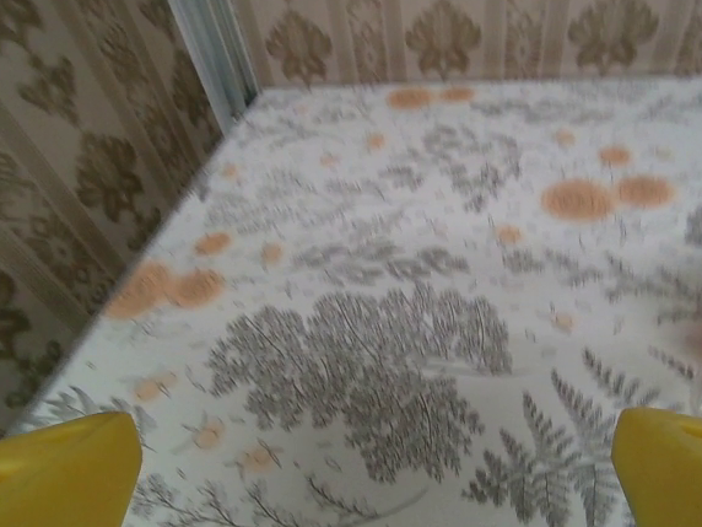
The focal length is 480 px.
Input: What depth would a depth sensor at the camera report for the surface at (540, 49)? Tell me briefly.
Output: Roughly 41.3 centimetres from the viewpoint.
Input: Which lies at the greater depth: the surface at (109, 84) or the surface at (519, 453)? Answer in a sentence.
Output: The surface at (109, 84) lies farther out.
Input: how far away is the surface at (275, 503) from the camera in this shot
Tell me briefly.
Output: Close to 20.2 centimetres.
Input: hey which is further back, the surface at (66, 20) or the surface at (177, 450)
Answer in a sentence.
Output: It's the surface at (66, 20).
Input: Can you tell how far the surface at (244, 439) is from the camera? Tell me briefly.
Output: 22.4 centimetres.
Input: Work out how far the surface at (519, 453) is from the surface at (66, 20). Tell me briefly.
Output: ~38.6 centimetres
